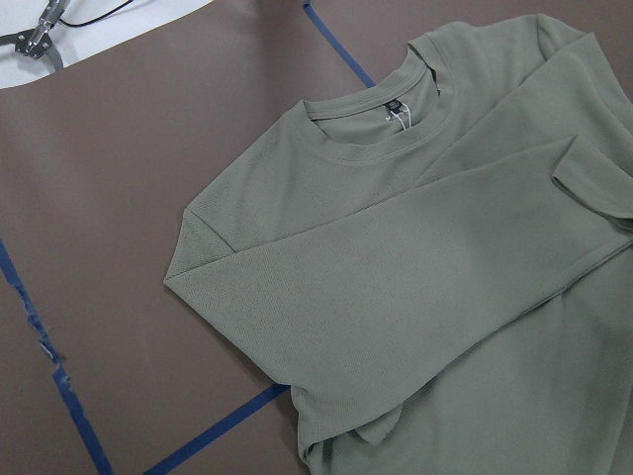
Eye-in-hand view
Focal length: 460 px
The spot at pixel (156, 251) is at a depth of 16.5 in.
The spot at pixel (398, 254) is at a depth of 16.8 in.
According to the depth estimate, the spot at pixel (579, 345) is 15.9 in from the camera.
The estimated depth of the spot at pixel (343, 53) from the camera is 20.3 in.
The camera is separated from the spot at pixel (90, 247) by 16.4 in.
